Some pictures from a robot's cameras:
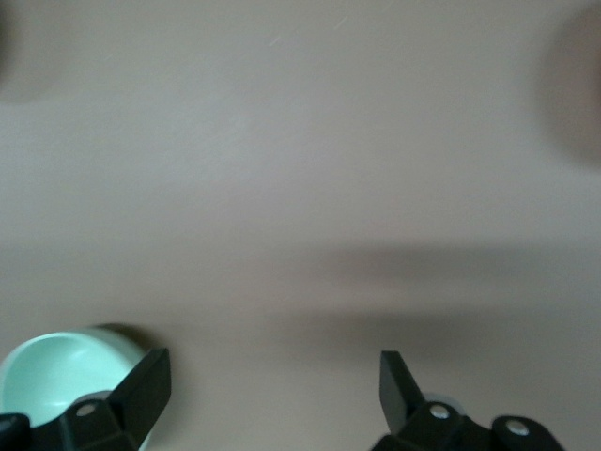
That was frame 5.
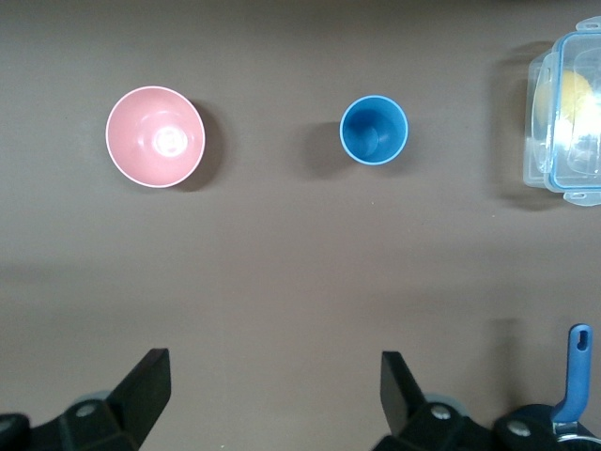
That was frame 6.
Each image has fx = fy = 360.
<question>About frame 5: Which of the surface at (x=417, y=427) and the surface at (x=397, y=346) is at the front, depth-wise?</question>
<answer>the surface at (x=417, y=427)</answer>
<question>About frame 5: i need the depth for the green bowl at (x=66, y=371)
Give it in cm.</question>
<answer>33.5 centimetres</answer>
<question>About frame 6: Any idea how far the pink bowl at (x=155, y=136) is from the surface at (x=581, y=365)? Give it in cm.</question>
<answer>67.8 centimetres</answer>
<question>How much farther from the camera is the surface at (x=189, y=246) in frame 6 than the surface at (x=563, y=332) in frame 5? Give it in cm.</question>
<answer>25.5 centimetres</answer>
